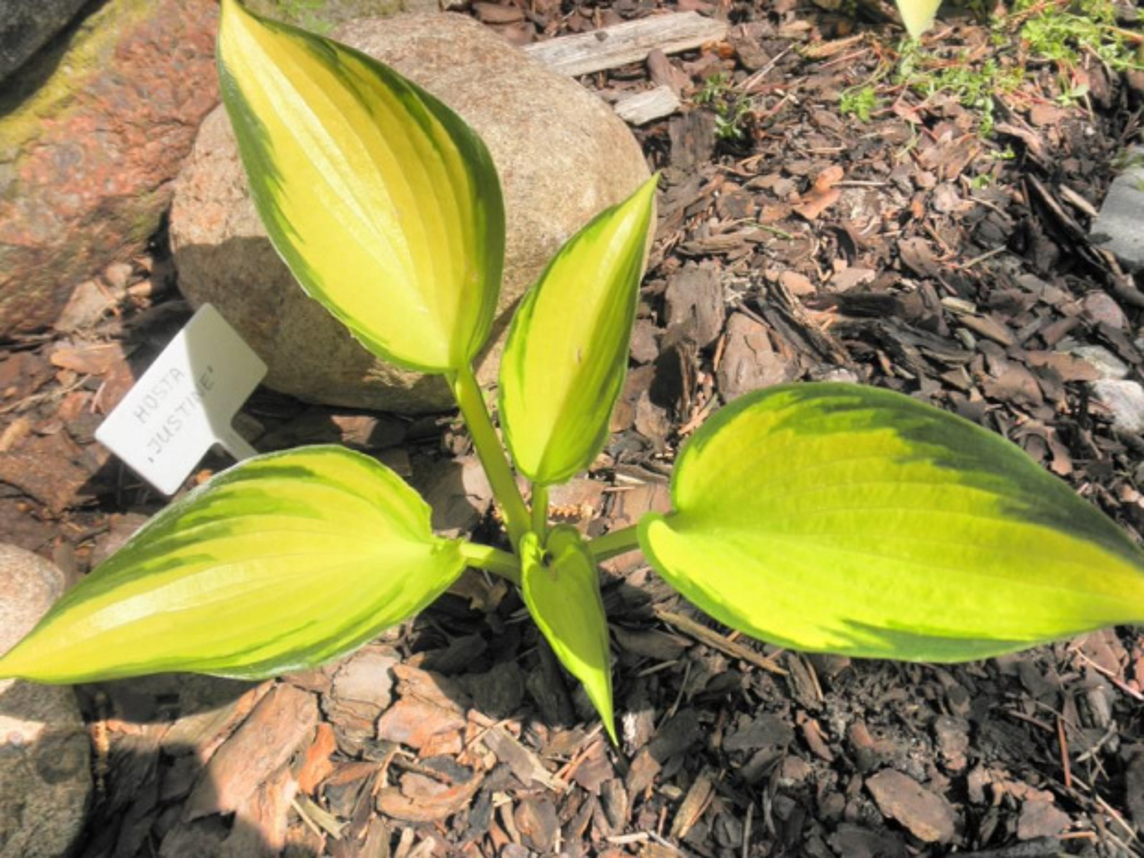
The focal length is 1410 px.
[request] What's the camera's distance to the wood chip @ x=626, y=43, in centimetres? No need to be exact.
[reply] 76 centimetres.
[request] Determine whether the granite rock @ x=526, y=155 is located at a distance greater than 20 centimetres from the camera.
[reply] Yes.
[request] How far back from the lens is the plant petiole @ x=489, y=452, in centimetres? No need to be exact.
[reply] 54 centimetres.
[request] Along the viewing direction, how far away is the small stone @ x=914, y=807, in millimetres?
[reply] 504 millimetres.
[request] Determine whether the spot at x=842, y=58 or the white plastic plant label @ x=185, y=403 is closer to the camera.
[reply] The white plastic plant label @ x=185, y=403.
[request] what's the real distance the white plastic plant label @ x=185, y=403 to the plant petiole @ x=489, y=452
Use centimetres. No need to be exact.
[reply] 12 centimetres.
